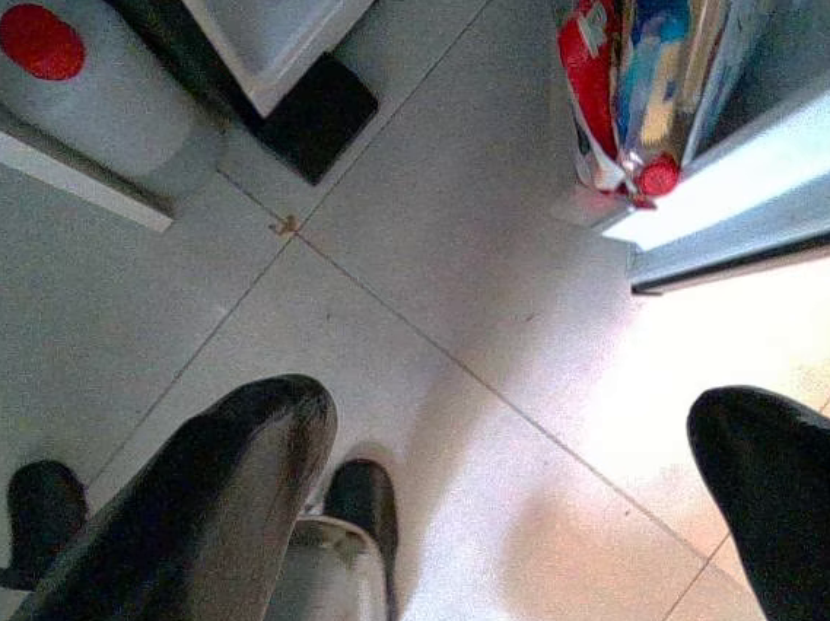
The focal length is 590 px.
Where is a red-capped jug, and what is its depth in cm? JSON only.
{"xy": [83, 77], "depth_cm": 38.4}
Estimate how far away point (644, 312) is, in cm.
63.2
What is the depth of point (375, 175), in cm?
61.1
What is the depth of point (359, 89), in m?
0.580
